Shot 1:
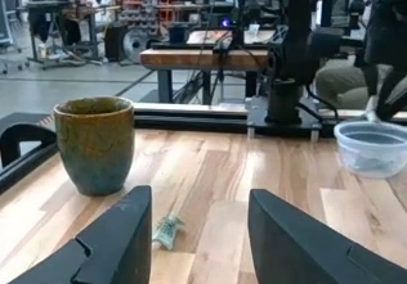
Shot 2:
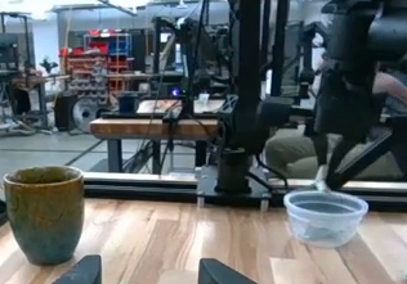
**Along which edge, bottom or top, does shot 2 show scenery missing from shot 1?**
top

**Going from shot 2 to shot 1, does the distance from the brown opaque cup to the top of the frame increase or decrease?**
decrease

